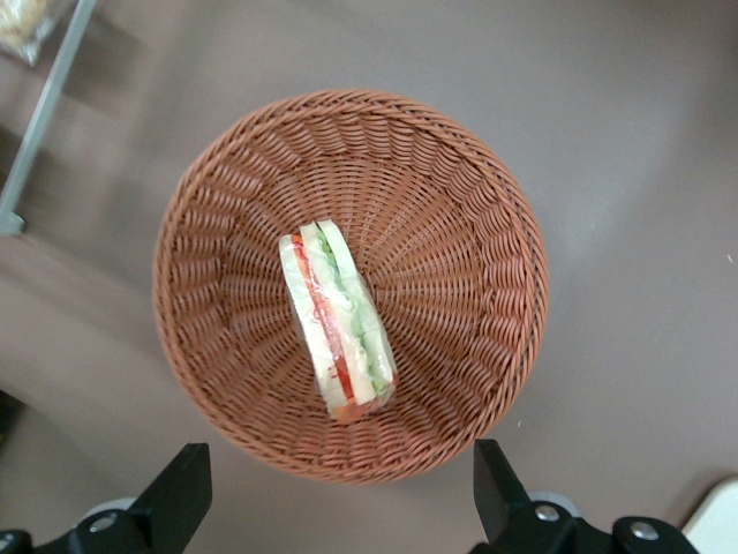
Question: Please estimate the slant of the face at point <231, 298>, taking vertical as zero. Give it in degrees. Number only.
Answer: 82

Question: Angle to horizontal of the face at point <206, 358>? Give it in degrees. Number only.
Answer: 63

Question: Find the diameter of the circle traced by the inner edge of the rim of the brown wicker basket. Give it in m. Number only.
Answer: 0.274

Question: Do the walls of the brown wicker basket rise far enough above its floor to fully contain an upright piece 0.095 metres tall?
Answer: No

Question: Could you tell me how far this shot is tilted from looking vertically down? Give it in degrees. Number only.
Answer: 7

